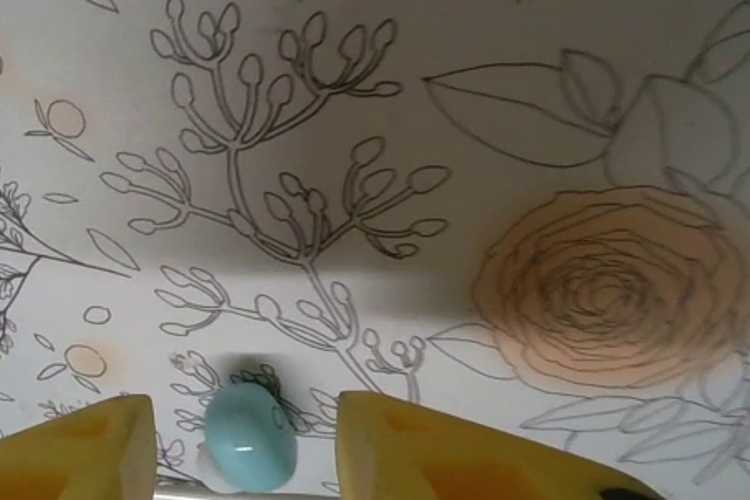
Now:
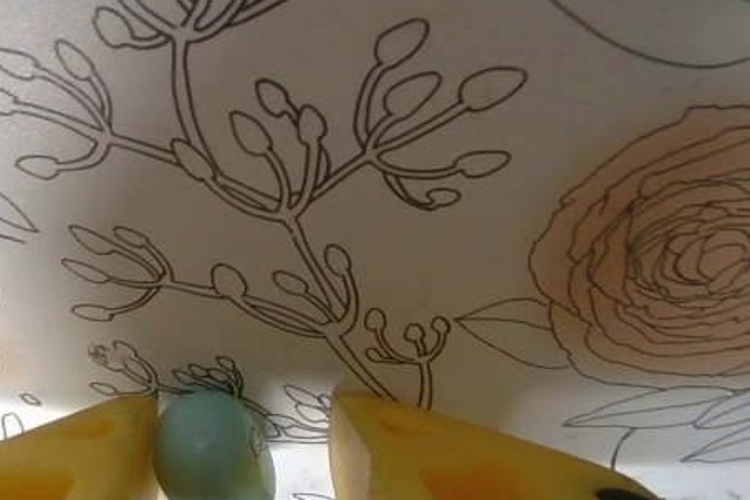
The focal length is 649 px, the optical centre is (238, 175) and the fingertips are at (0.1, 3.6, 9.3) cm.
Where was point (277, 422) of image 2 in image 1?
[307, 419]
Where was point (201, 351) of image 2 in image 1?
[249, 360]
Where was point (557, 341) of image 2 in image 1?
[503, 358]
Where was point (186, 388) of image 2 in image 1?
[238, 389]
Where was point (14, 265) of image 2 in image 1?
[122, 293]
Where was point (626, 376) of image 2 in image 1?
[560, 387]
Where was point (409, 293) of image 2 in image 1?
[392, 318]
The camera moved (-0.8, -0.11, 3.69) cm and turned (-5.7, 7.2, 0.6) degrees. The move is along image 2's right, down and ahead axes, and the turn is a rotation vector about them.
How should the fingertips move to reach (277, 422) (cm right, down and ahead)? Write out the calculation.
Same point in image 1: (307, 419)
Lens distortion: small
Without the rotation = (307, 419) rotated by (5.7, -7.2, -0.6) degrees = (226, 346)
Shift in y = 346 - 422 = -76 px
Pixels from centre = 346 - 175 = 171 px
Depth = (focal length × move down - pixels from centre × move ahead) / shift = (649 × (-0.11) - 171 × 3.69) / (-76) = (-71.39 - 630.99) / (-76) = -702.38 / (-76) = 9.2 cm
Right of the camera = (x - centre x) × depth / focal length = (277 - 238) × 9.2 / 649 = 0.6 cm
Down from the camera = (y - centre y) × depth / focal length = (422 - 175) × 9.2 / 649 = 3.5 cm
Offset = (right, down, depth) - fingertips = (0.6, 3.5, 9.2) - (0.1, 3.6, 9.3) = (0.5, -0.1, -0.1) cm
Would closing now pinch that exact spot? yes
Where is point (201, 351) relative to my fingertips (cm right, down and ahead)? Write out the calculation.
Same point in image 1: (249, 360)
Lens distortion: small
Without the rotation = (249, 360) rotated by (5.7, -7.2, -0.6) degrees = (169, 293)
Shift in y = 293 - 351 = -58 px
Pixels from centre = 293 - 175 = 118 px
Depth = (focal length × move down - pixels from centre × move ahead) / shift = (649 × (-0.11) - 118 × 3.69) / (-58) = (-71.39 - 435.42) / (-58) = -506.81 / (-58) = 8.7 cm
Right of the camera = (x - centre x) × depth / focal length = (201 - 238) × 8.7 / 649 = -0.5 cm
Down from the camera = (y - centre y) × depth / focal length = (351 - 175) × 8.7 / 649 = 2.4 cm
Offset = (right, down, depth) - fingertips = (-0.5, 2.4, 8.7) - (0.1, 3.6, 9.3) = (-0.6, -1.2, -0.6) cm
Would closing now pinch that exact spot? maybe
